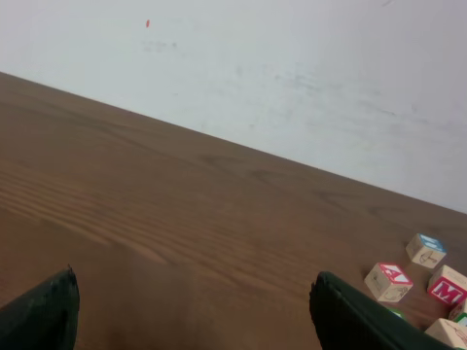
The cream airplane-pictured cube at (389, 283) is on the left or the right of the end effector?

Right

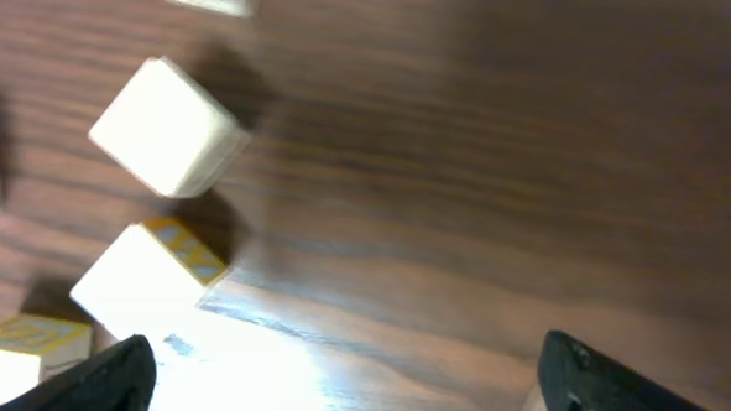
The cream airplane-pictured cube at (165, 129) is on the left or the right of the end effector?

Left

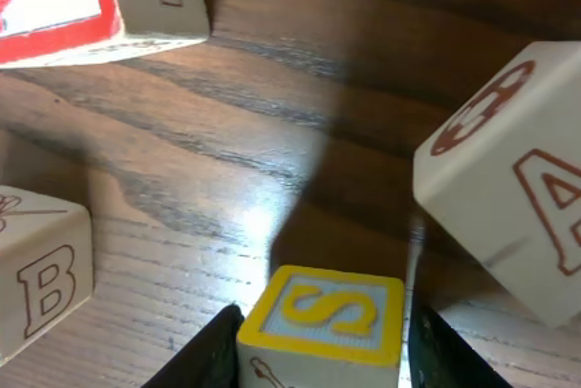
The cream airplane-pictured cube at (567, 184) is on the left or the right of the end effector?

Right

